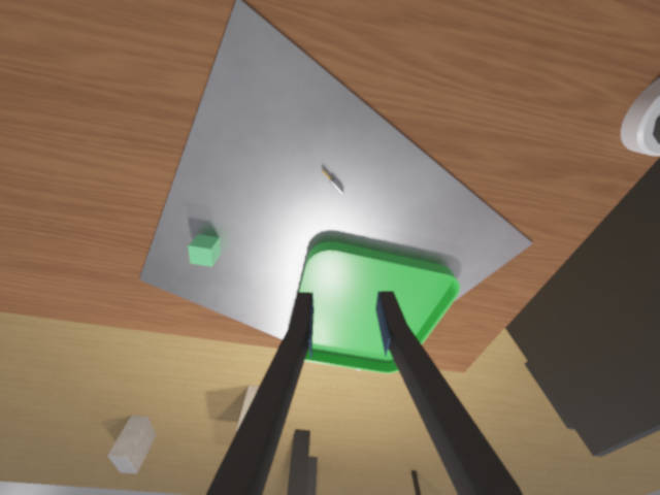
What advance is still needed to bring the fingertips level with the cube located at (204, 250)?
roughly 0.189 m
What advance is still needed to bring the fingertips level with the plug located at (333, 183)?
roughly 0.210 m
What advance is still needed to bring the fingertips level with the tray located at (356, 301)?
roughly 0.210 m
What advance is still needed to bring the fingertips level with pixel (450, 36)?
roughly 0.220 m
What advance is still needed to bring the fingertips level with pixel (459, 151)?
roughly 0.217 m
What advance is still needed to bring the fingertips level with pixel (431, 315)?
roughly 0.203 m
